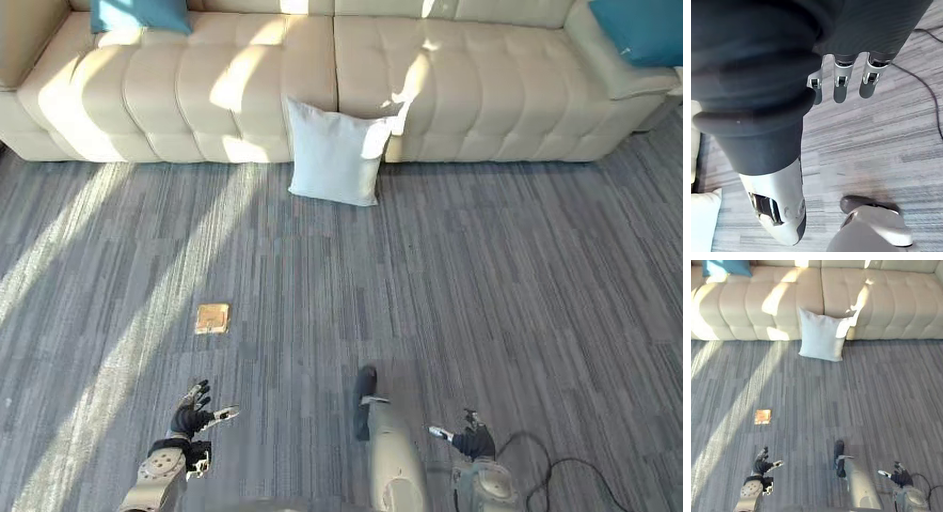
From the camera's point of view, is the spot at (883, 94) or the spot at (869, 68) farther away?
The spot at (883, 94).
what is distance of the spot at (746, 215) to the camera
728 mm.
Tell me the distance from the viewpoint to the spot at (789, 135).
64 mm.
